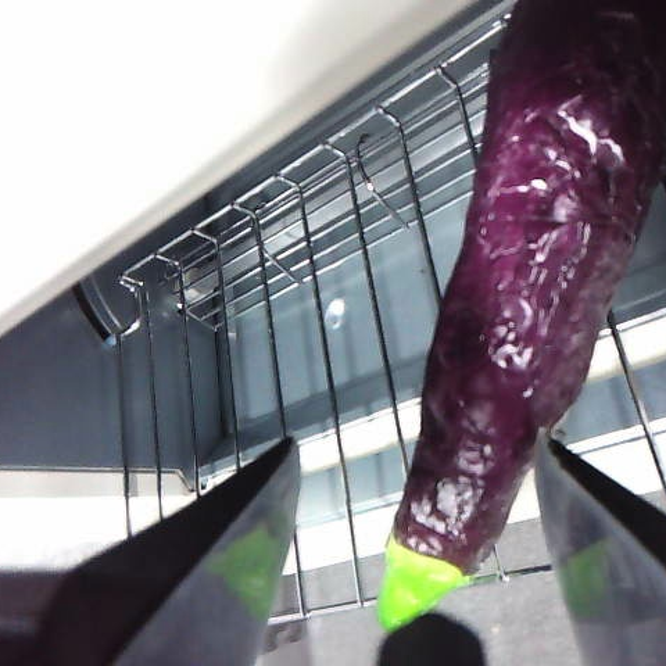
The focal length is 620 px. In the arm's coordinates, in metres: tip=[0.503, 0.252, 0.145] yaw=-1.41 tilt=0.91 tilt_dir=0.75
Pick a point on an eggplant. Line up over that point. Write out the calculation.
Eggplant: at (588, 75)
Going straight down, the gripper lands at: (443, 456)
Offset right in the picture ≈ 0.047 m
Offset up in the picture ≈ 0.067 m
Picture right, in the arm's axes = (cos(yaw), sin(yaw)) = (cos(-1.41), sin(-1.41)) = (0.160, -0.987)
Picture up, in the arm's axes = (-sin(yaw), cos(yaw)) = (0.987, 0.160)
Move = offset right * picture right + offset up * picture up = 0.047 * (0.160, -0.987) + 0.067 * (0.987, 0.160) = (0.074, -0.036) m
New position = tip + move = (0.503, 0.252) + (0.074, -0.036) = (0.577, 0.216) m
Length of the move = sqrt(0.074^2 + (-0.036)^2) = 0.082 m
Lined up before moving (within 0.02 m)? 0.082 >= 0.02, so no
